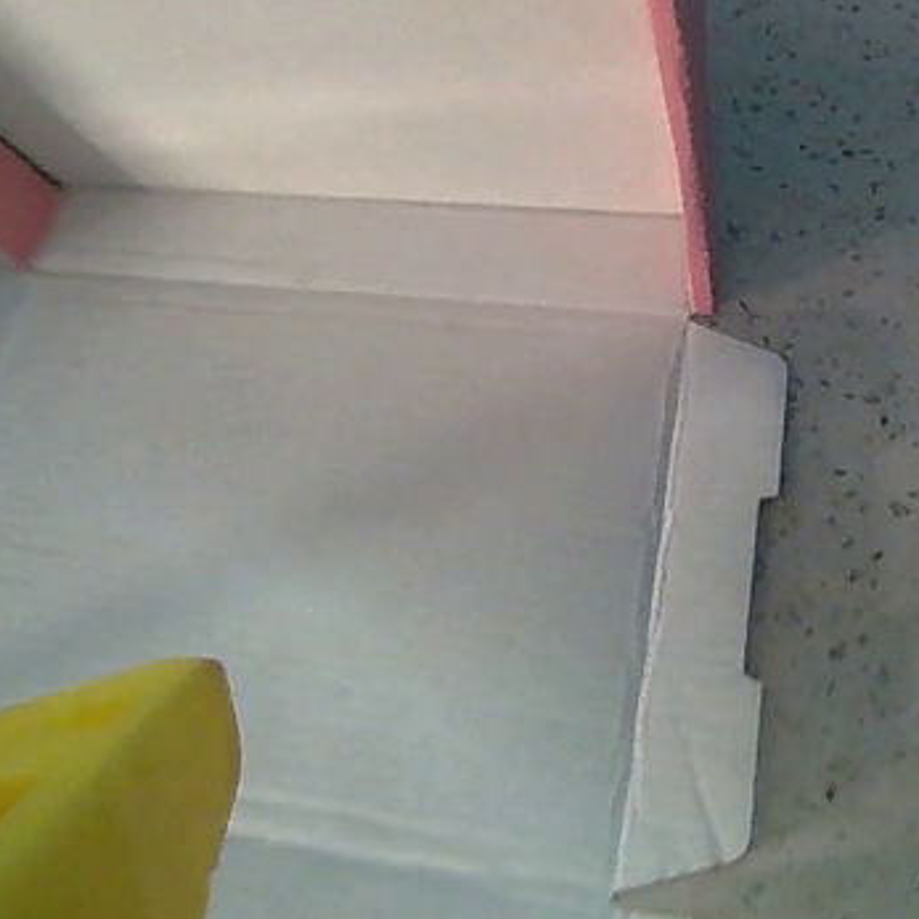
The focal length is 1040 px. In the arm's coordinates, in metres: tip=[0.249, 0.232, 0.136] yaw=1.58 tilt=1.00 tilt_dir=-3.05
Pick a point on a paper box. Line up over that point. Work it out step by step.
Paper box: at (316, 475)
Spot straight below the gripper: (669, 836)
Error right in the image: about -0.081 m
Error up in the image: about 0.081 m
Image right, in the arm's axes = (cos(yaw), sin(yaw)) = (cos(1.58), sin(1.58)) = (-0.009, 1.000)
Image up, in the arm's axes = (-sin(yaw), cos(yaw)) = (-1.000, -0.009)
Move = error right * image right + error up * image up = -0.081 * (-0.009, 1.000) + 0.081 * (-1.000, -0.009) = (-0.080, -0.082) m
Goal = tip + move = (0.249, 0.232) + (-0.080, -0.082) = (0.169, 0.150) m
Length of the move = sqrt((-0.080)^2 + (-0.082)^2) = 0.115 m
Already lined up (within 0.02 m)? 0.115 >= 0.02, so no
